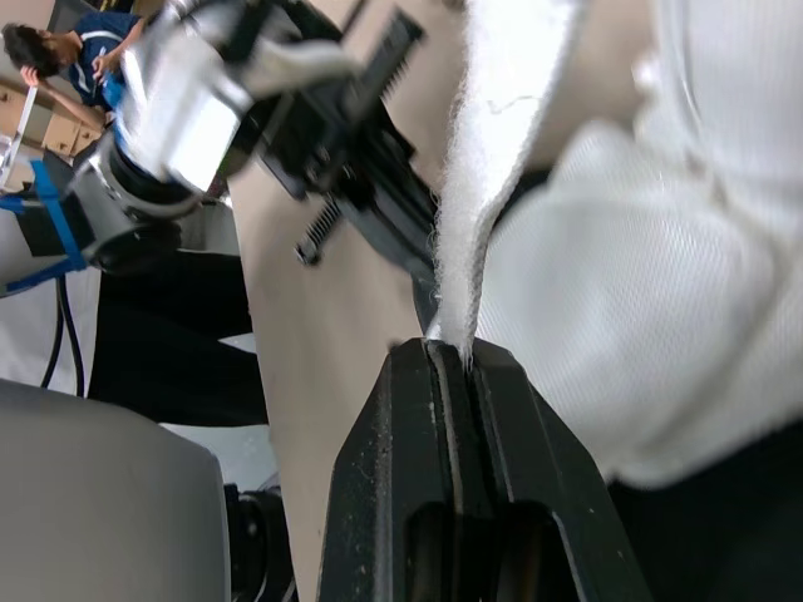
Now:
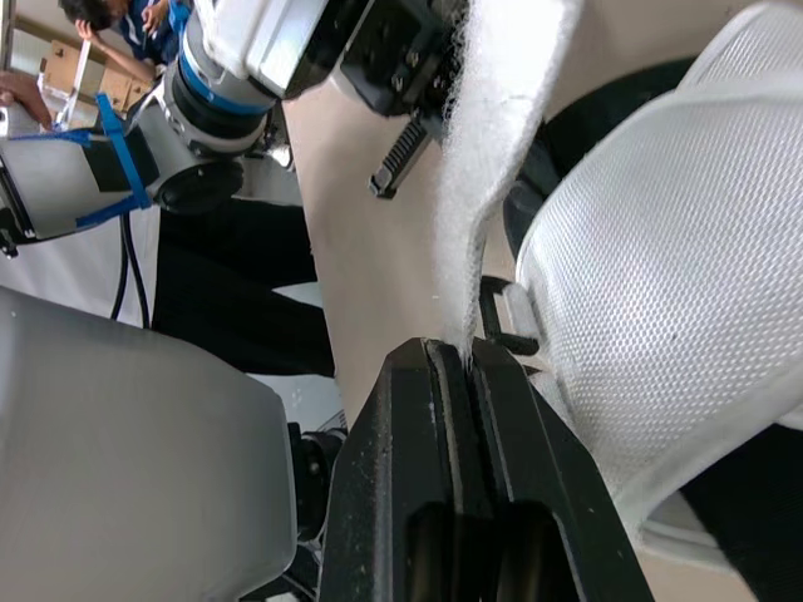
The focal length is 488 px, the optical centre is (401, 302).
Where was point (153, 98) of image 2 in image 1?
[90, 166]
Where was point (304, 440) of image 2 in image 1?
[242, 502]
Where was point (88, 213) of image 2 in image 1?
[20, 278]
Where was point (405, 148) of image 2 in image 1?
[327, 222]
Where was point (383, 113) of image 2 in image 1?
[299, 198]
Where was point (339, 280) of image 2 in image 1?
[275, 339]
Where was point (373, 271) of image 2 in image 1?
[306, 331]
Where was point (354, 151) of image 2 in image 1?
[290, 214]
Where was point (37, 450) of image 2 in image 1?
out of view
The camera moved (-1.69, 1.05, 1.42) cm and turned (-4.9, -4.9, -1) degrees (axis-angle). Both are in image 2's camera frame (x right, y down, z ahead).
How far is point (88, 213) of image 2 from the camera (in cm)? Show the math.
Match in image 1: (20, 278)
Lens distortion: small
Corrected for the turn = (20, 278) rotated by (4.9, 4.9, 1) degrees = (81, 233)
Parallax in y = 233 - 213 = 20 px
Pixels from centre = 233 - 302 = -69 px
Depth = (focal length * move down - pixels from centre * move ahead) / parallax = (488 * 1.05 - (-69) * 1.42) / 20 = (512.4 - (-97.98)) / 20 = 610.38 / 20 = 30.5 cm
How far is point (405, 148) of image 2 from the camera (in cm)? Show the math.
Match in image 1: (327, 222)
Lens distortion: small
Corrected for the turn = (327, 222) rotated by (4.9, 4.9, 1) degrees = (370, 178)
Parallax in x = 370 - 405 = -35 px
Pixels from centre = 370 - 401 = -31 px
Depth = (focal length * move right - pixels from centre * move ahead) / parallax = (488 * (-1.69) - (-31) * 1.42) / (-35) = (-824.72 - (-44.02)) / (-35) = -780.7 / (-35) = 22.3 cm
